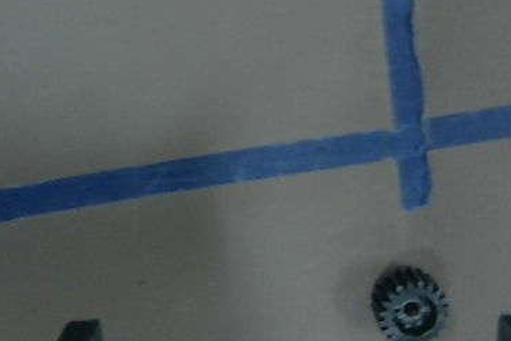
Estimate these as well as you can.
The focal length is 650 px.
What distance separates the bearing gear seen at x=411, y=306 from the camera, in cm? approximately 19.8 centimetres
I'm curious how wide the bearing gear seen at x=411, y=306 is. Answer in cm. approximately 2.2 centimetres
